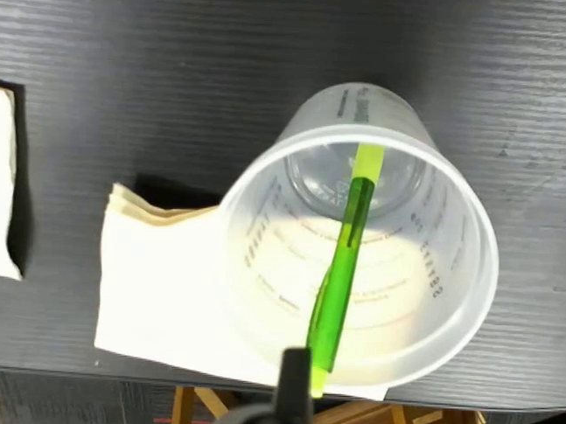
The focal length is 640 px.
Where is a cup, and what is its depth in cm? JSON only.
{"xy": [426, 276], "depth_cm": 25.7}
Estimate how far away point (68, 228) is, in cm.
33.2
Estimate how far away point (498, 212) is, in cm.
31.3
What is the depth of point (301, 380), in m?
0.142
